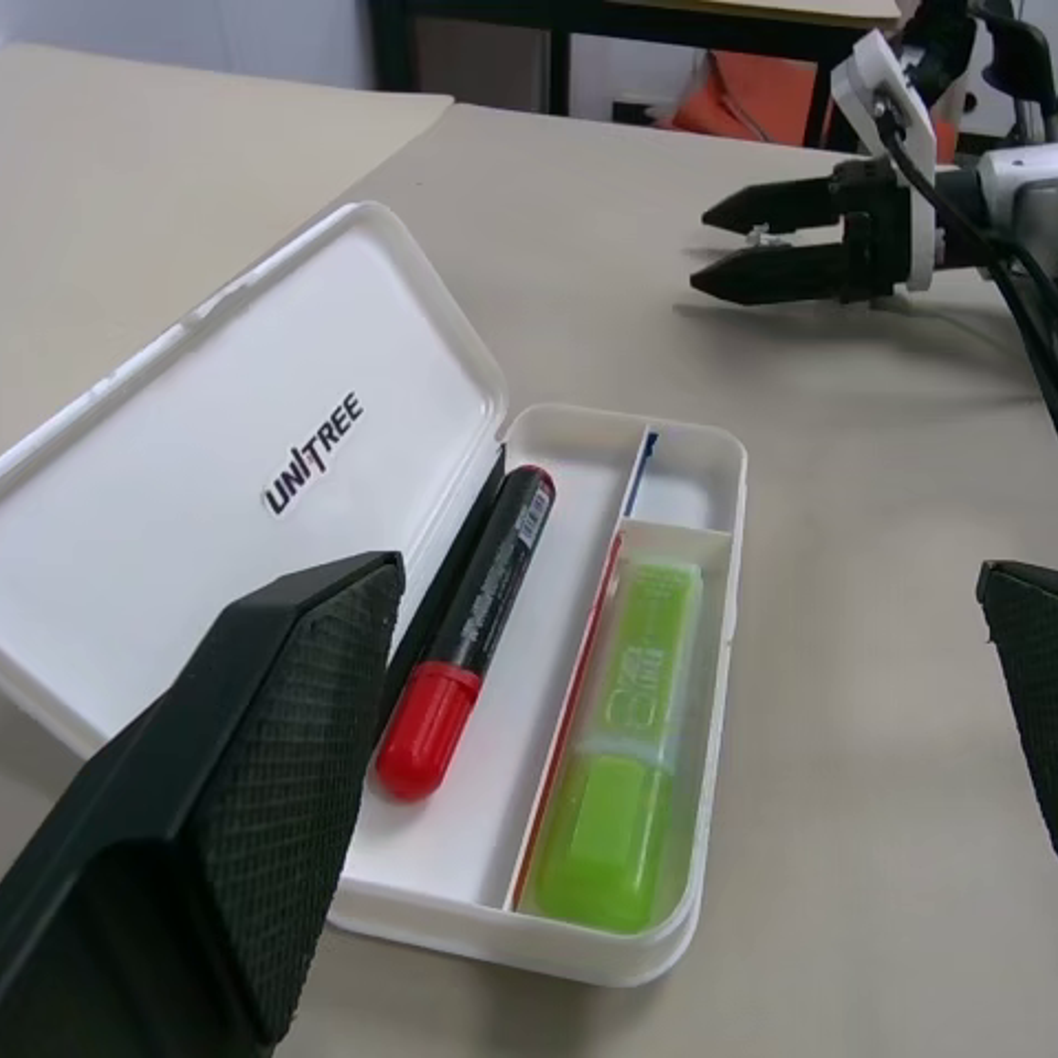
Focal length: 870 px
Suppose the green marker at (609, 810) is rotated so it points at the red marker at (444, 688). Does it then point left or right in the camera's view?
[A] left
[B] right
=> A
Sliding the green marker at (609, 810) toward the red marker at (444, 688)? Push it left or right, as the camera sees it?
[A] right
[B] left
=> B
